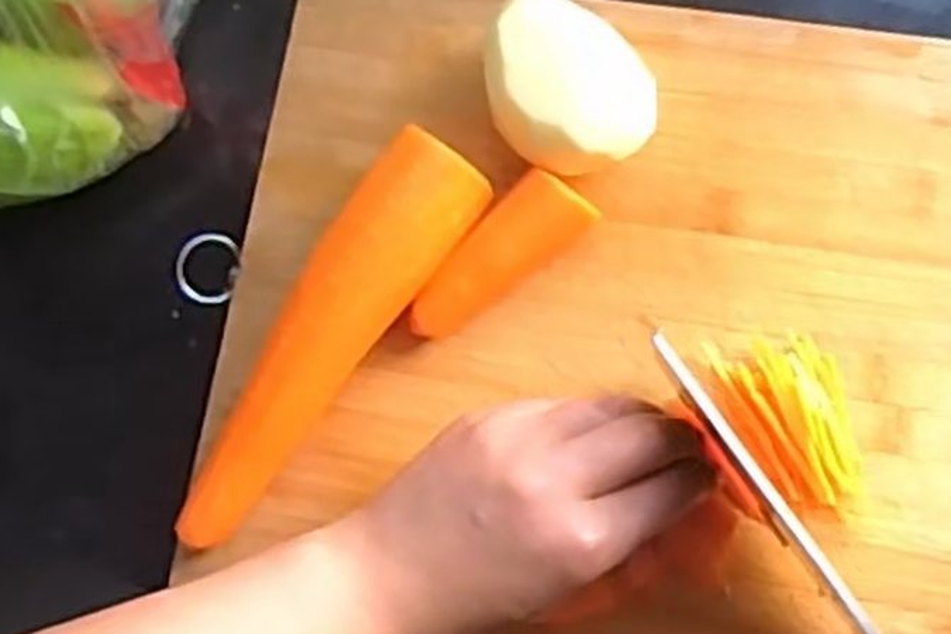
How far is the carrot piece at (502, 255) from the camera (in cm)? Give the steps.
Edge pixels: (415, 336), (572, 187)
Actual size ≈ 8.5 cm
Apparent size = √((572 − 415)² + (336 − 187)²) = 216 px
Focal length ≈ 1130 px
Distance = focal length × actual size ÷ apparent size = 1130 × 8.5 ÷ 216 = 44.5 cm
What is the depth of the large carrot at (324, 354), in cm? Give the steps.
Edge pixels: (468, 162), (177, 538)
Actual size ≈ 18.4 cm
Apparent size = √((468 − 177)² + (538 − 162)²) = 475 px
Distance = focal length × actual size ÷ apparent size = 1130 × 18.4 ÷ 475 = 43.8 cm
